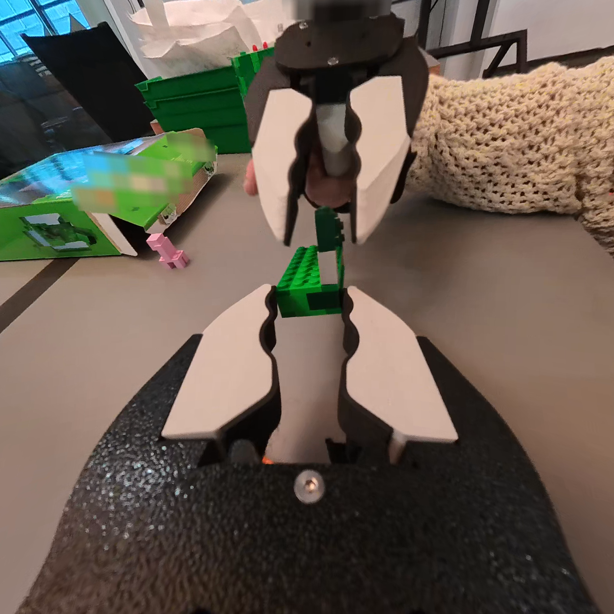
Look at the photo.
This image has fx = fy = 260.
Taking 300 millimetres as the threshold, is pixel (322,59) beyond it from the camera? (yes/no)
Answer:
No.
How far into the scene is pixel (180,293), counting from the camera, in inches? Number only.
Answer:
10.4
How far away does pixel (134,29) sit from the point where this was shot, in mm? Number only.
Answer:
2879
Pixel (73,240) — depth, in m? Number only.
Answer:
0.324
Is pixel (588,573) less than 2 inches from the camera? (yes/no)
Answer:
No.
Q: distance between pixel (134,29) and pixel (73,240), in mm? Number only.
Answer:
4277
